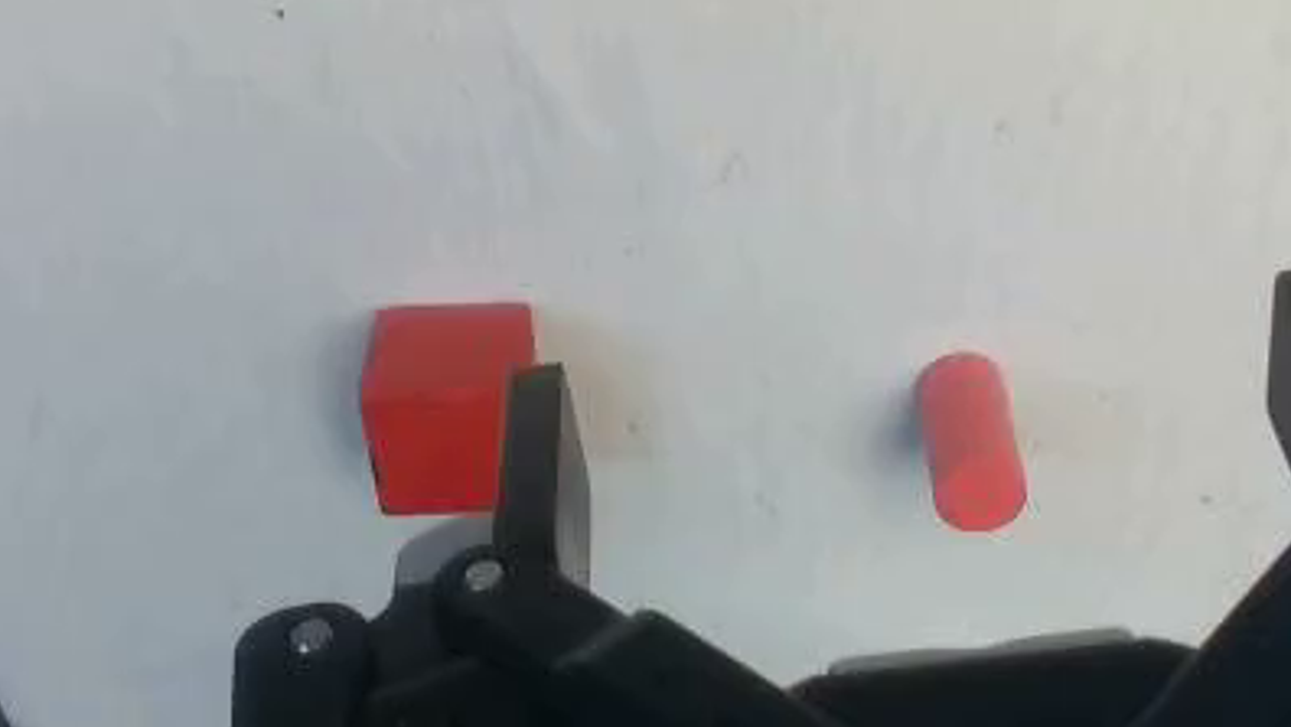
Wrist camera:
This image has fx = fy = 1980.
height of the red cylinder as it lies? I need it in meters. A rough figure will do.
approx. 0.06 m
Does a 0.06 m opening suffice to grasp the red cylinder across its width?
yep
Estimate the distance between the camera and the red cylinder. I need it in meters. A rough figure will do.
approx. 0.63 m
